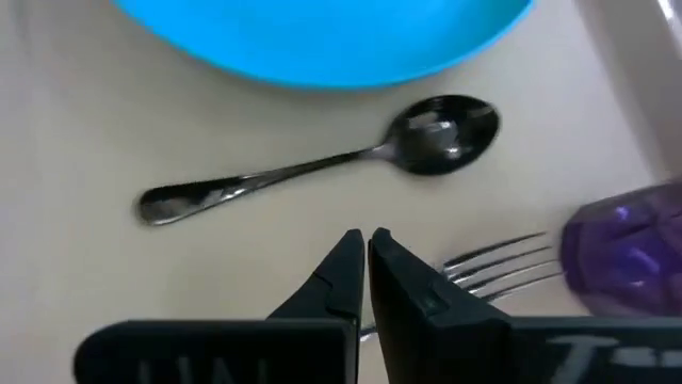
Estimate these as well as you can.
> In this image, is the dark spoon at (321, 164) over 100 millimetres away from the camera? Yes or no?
Yes.
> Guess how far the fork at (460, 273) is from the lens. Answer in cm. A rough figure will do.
About 17 centimetres.
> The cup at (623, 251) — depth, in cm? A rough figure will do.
About 15 centimetres.
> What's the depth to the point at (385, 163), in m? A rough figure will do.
About 0.18 metres.
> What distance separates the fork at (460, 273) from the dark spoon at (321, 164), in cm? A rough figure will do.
About 9 centimetres.
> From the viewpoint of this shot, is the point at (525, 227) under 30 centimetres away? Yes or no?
Yes.
